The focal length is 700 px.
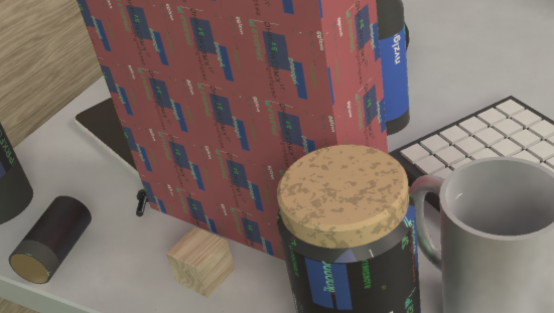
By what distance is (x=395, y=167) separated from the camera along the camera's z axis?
1.151 feet

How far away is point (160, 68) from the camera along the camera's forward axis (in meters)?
0.448

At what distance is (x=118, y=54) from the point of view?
1.529 feet

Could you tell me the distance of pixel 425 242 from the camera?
0.439 meters

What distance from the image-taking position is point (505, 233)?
416 mm

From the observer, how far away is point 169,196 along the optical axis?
21.18 inches

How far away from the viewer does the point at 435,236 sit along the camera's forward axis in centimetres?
49.3

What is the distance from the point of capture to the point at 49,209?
0.534 meters

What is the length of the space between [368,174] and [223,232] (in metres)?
0.199

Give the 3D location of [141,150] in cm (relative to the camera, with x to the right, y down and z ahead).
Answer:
(-10.0, -0.4, 52.2)

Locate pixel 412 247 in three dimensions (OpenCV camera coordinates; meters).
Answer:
(0.068, 0.046, 0.353)

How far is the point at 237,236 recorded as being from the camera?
0.515m

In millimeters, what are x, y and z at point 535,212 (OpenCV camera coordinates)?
(146, 32, 393)
